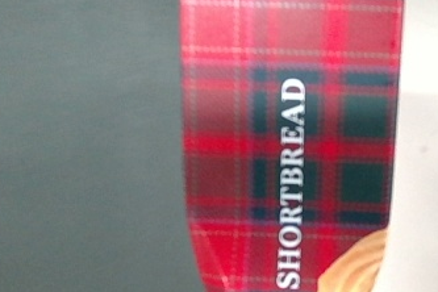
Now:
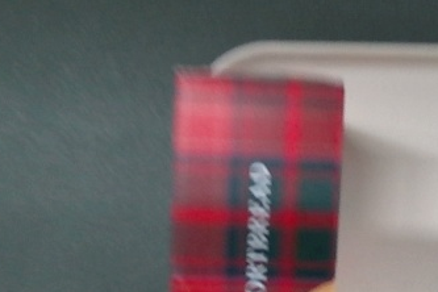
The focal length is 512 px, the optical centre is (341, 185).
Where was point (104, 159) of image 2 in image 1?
hidden
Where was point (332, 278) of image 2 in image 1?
moved
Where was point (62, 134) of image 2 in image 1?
hidden
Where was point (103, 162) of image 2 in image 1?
hidden
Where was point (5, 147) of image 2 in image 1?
hidden
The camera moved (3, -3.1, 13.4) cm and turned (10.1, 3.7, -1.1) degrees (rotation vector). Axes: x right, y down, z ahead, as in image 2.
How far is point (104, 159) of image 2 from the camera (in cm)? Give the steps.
In image 1: hidden, so can't triangulate
Depth by eye ≈ 22.0 cm
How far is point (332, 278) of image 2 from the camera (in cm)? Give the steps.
In image 1: it moved, so can't triangulate
Depth by eye ≈ 12.7 cm
